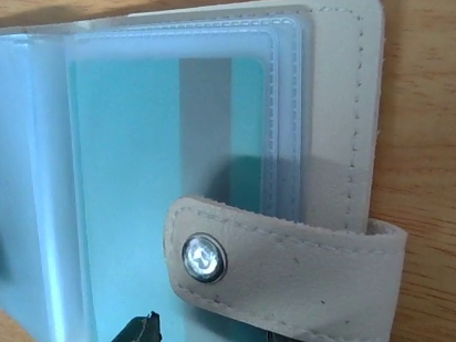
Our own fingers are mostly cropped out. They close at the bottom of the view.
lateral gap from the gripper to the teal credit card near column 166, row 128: 1 centimetre left.
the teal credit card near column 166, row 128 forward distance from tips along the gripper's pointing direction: 2 centimetres.
